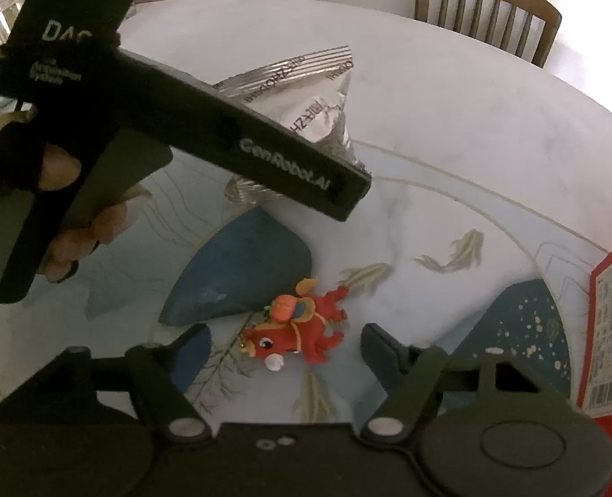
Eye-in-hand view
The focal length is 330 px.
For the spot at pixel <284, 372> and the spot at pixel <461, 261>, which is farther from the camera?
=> The spot at pixel <461, 261> is farther.
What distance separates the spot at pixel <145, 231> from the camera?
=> Somewhere near 0.202 meters.
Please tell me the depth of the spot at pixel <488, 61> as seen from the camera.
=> I'd say 0.316 meters.
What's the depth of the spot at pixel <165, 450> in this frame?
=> The spot at pixel <165, 450> sits about 0.048 meters away.
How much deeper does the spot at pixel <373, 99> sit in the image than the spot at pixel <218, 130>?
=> About 0.159 meters further away.
